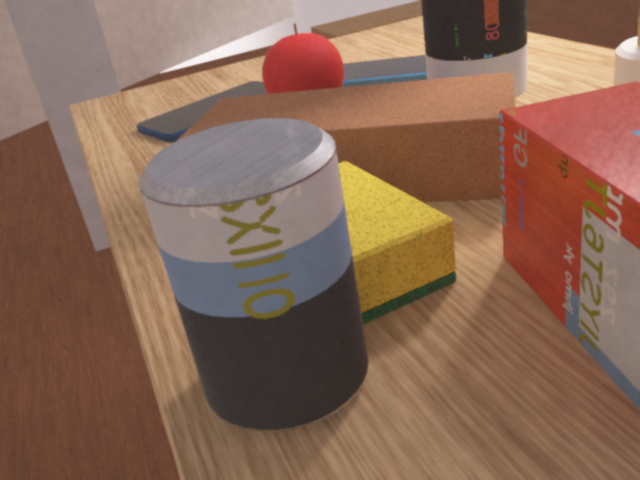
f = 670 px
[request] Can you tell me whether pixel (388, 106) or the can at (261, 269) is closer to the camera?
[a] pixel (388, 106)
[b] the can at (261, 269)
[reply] [b]
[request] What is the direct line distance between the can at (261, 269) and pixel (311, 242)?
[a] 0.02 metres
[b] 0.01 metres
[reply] [a]
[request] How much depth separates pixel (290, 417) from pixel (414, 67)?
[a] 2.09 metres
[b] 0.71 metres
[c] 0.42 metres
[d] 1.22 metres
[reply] [c]
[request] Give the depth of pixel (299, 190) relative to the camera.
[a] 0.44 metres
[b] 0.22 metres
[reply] [b]
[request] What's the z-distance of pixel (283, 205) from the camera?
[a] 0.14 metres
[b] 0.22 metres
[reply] [b]
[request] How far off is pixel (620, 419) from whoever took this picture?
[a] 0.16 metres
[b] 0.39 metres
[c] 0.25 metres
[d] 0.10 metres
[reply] [c]
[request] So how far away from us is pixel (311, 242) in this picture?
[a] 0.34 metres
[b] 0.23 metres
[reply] [b]
